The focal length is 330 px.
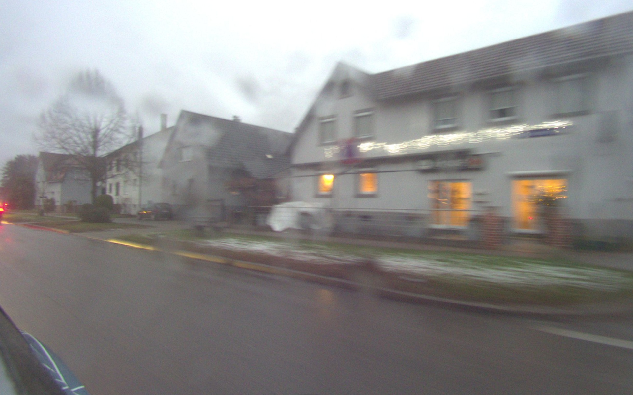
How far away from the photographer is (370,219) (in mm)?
16742

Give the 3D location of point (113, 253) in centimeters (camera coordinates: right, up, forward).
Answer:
(-602, -169, 1001)

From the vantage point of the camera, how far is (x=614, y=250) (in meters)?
9.57

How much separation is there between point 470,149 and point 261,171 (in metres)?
17.2

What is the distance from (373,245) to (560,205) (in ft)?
19.6

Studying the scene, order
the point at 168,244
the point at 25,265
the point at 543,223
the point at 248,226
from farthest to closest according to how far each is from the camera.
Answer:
the point at 248,226
the point at 543,223
the point at 168,244
the point at 25,265

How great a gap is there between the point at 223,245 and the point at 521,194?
11.3 metres

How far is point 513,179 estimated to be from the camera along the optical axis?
1291 centimetres

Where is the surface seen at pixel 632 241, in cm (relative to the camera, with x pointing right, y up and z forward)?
(1004, -137, 1029)

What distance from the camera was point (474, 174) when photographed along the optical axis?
1372cm

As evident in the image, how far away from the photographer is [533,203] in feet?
41.1

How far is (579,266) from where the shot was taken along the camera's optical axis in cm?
643

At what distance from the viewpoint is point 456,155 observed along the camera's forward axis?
14.1m

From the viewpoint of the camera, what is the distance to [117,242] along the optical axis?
12.9 meters

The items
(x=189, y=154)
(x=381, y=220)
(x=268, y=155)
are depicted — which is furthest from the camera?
(x=268, y=155)

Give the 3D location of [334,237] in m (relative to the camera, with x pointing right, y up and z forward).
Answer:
(0.95, -1.66, 13.45)

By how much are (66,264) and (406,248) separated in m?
8.89

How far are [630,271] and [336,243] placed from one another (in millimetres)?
7006

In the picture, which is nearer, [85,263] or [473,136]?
[85,263]

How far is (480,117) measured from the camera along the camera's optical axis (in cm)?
1361

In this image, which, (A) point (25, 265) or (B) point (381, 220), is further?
(B) point (381, 220)

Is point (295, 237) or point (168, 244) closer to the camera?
point (168, 244)

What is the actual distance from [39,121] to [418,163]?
75.1 ft
